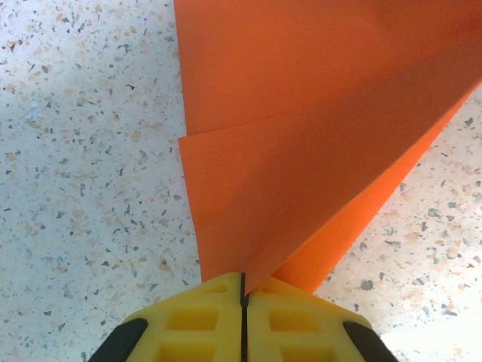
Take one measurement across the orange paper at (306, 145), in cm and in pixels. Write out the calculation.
Real span ≈ 8.2 cm
Edges: (180, 145), (428, 145)
Apparent span = 428 − 180 = 248 px
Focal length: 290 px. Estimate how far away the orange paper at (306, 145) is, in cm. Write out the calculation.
Depth = focal length × real span / apparent span = 290 × 8.2 / 248 = 9.6 cm
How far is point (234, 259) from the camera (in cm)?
9.9
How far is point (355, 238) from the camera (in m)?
0.093
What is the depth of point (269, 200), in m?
0.098
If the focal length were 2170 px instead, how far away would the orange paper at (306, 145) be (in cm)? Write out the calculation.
Depth = focal length × real span / apparent span = 2170 × 8.2 / 248 = 71.8 cm
